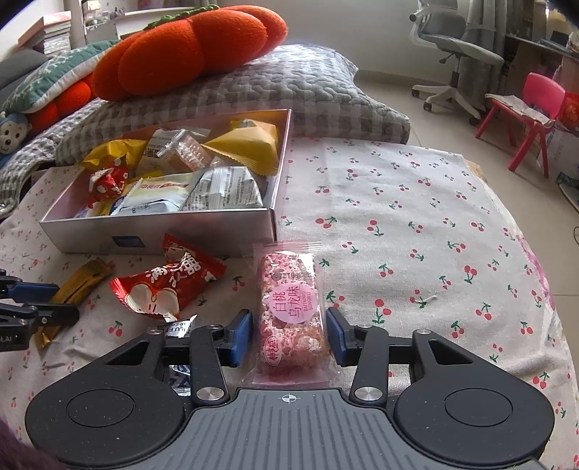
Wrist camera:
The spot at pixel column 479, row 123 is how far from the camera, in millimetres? That's 1212 millimetres.
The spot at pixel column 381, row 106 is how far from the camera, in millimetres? That's 326 millimetres.
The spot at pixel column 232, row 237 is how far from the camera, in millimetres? That's 188 millimetres.
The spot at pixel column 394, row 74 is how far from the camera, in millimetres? That's 1696 millimetres.
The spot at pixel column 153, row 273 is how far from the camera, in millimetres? That's 153 millimetres.
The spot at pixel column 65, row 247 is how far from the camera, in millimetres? That's 213 millimetres.
